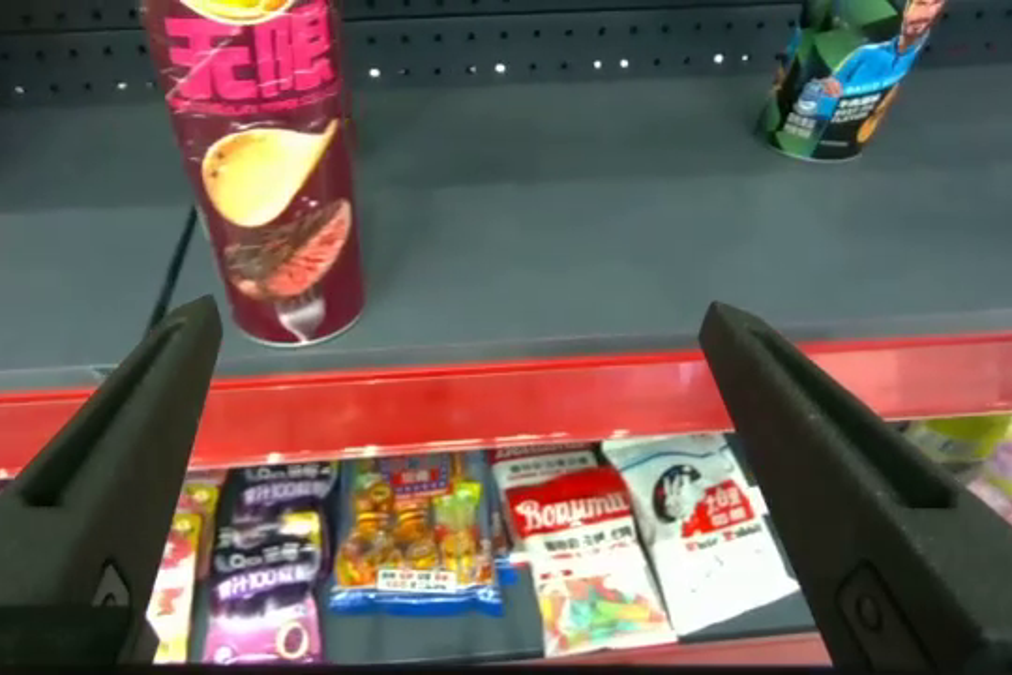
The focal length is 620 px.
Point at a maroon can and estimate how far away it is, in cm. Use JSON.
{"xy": [246, 59], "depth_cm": 19.2}
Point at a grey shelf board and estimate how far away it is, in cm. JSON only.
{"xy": [0, 284], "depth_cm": 31.4}
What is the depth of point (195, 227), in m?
0.350
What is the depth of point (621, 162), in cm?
39.9
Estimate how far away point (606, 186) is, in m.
0.378
